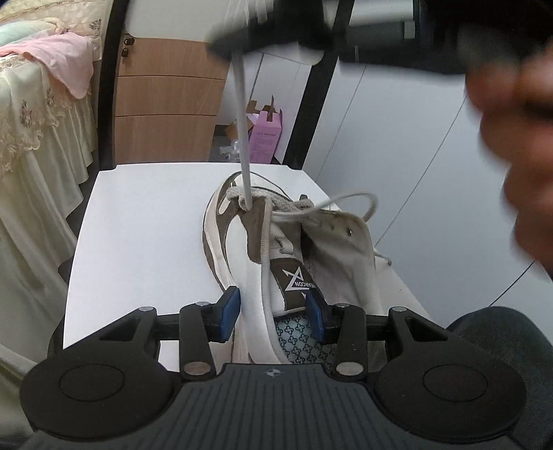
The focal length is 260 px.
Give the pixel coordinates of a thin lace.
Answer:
(242, 138)

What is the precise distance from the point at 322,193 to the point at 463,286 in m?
0.44

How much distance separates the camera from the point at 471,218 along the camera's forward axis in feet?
1.55

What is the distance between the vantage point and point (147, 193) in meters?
0.29

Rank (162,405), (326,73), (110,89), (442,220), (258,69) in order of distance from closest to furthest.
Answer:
(162,405), (110,89), (326,73), (442,220), (258,69)

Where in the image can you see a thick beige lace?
(291,216)

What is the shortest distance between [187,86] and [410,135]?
71.1 centimetres

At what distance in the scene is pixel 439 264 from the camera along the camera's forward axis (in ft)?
1.84

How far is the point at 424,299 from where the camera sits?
0.60 metres

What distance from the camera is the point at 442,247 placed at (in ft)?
1.80

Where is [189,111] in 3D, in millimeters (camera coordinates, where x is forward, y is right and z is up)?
(812, -294, 425)

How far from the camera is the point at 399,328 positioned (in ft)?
0.25

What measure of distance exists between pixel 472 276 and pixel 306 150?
48.9 cm

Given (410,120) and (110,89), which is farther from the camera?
(410,120)

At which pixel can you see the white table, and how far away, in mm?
[138,242], 234 mm

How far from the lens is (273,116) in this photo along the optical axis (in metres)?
1.03

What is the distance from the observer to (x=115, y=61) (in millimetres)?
223

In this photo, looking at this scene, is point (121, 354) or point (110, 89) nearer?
point (121, 354)

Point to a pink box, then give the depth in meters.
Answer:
(266, 135), 1.054 meters

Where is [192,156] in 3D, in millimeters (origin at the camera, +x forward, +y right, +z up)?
(950, -314, 295)

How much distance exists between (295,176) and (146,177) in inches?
9.32
